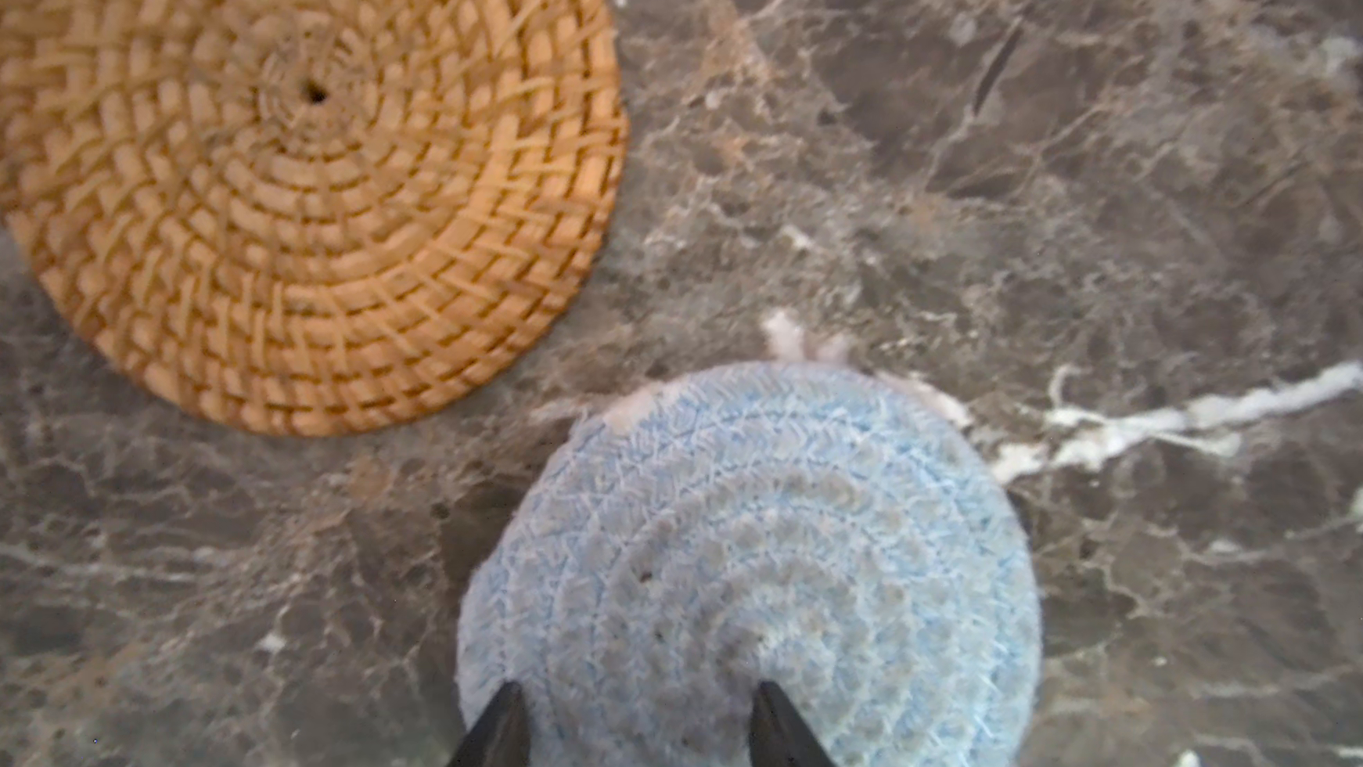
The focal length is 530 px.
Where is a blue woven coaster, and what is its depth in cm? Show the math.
Position in the image: (752, 593)
Edge pixels: (458, 630), (1041, 611)
Size in the image = √((1041 − 458)² + (630 − 611)²) = 583 px
Actual size ≈ 10.8 cm
Distance = focal length × actual size / size in the image = 530 × 10.8 / 583 = 9.8 cm
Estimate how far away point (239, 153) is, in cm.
8.9
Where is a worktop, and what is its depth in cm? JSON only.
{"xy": [1125, 186], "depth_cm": 9.9}
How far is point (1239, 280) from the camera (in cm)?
10.1
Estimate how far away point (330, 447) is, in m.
0.098
